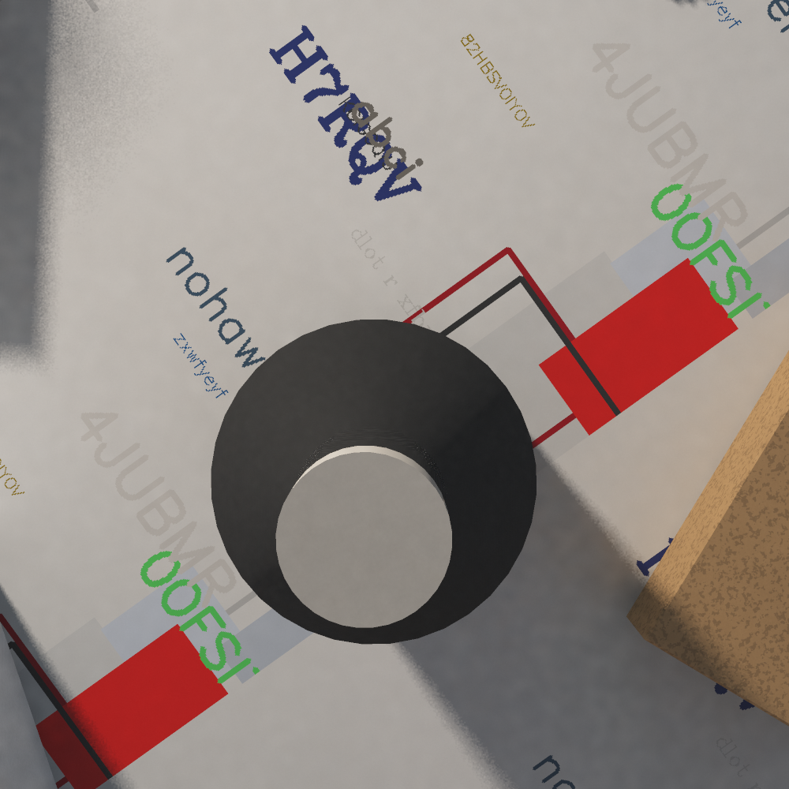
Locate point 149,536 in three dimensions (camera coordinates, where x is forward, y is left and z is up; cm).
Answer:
(61.1, 8.2, -4.8)

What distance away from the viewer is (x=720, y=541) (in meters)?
0.56

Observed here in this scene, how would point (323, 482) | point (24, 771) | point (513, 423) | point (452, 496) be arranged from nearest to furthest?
point (323, 482) → point (452, 496) → point (513, 423) → point (24, 771)

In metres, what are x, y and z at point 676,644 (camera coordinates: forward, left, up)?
(0.565, -0.088, -0.077)

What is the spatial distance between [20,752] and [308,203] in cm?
20.2

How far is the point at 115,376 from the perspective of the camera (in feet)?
2.00

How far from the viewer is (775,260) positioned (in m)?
0.61

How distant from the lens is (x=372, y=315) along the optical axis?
1.996 ft

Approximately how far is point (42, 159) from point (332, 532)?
1.090 ft

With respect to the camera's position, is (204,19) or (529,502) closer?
(529,502)

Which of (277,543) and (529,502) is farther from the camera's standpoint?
(529,502)

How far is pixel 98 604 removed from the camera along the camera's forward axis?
0.61m

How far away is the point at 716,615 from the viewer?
1.853 ft

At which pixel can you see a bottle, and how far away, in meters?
[372, 489], 0.309 meters

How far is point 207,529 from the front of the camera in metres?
0.61

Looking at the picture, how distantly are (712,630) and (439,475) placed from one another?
0.760 feet

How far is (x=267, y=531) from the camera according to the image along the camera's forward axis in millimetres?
392

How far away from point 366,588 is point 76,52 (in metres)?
0.35
